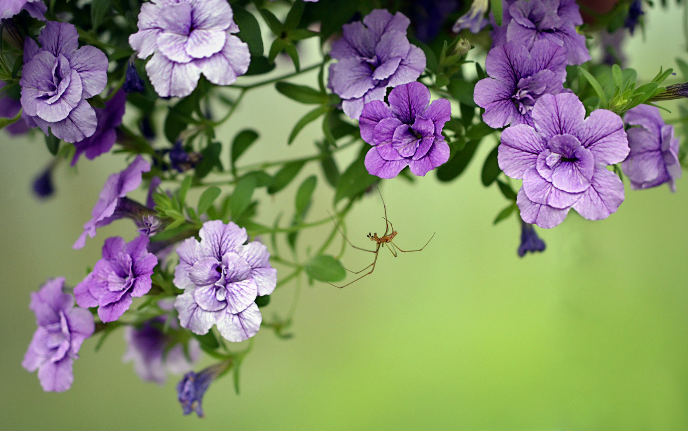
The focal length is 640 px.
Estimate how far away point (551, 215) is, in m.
0.146
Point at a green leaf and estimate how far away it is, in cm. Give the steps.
Position in the image: (301, 94)
Edges: (274, 85), (327, 100)
Size in pixels = sqrt((327 - 274)**2 + (100 - 85)**2) = 55 px
True size ~ 1.6 cm
Depth = focal length * true size / size in pixels = 640 * 1.6 / 55 = 18.6 cm
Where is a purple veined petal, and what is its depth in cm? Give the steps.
Position in the image: (600, 195)
Edges: (587, 218), (614, 173)
Size in pixels = sqrt((614 - 587)**2 + (218 - 173)**2) = 52 px
True size ~ 1.2 cm
Depth = focal length * true size / size in pixels = 640 * 1.2 / 52 = 14.8 cm
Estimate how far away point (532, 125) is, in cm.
15.2
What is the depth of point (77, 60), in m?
0.159
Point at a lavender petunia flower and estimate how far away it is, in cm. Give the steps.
Position in the image: (565, 161)
Edges: (554, 226), (574, 95)
Size in pixels = sqrt((574 - 554)**2 + (226 - 95)**2) = 133 px
True size ~ 3.0 cm
Depth = focal length * true size / size in pixels = 640 * 3.0 / 133 = 14.4 cm
